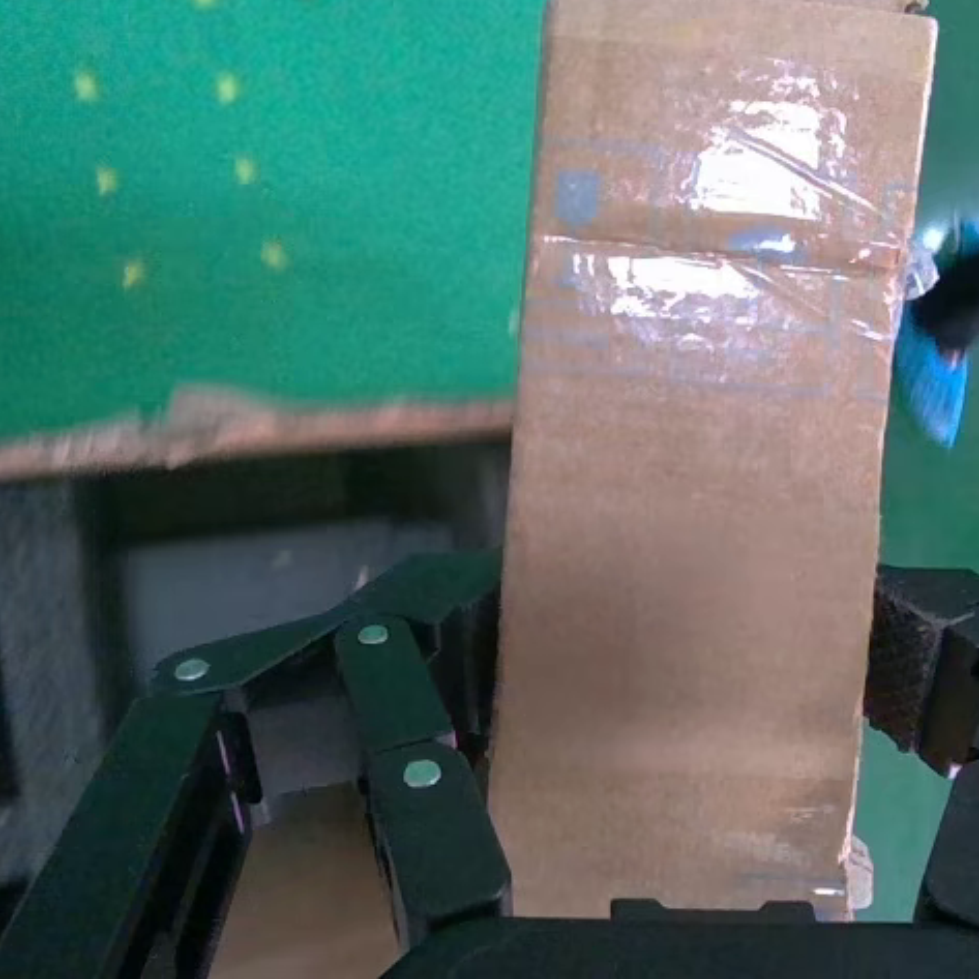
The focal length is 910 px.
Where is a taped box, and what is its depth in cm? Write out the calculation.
Location: (704, 443)
Opposite edges: (514, 435), (881, 466)
Size in pixels = √((881 - 514)² + (466 - 435)²) = 368 px
Real size ≈ 5.0 cm
Depth = focal length × real size / size in pixels = 910 × 5.0 / 368 = 12.4 cm
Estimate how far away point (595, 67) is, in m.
0.116
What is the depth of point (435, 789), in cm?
8.6
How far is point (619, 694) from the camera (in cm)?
12.5
